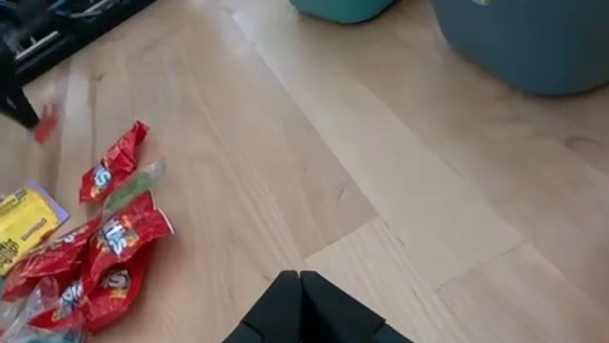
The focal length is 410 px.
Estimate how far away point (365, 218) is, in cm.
22.7
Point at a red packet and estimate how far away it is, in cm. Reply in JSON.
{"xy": [105, 177], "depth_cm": 35.3}
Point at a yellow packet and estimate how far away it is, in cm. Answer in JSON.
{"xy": [27, 215], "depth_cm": 36.1}
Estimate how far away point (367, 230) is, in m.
0.22
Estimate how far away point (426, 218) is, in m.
0.21
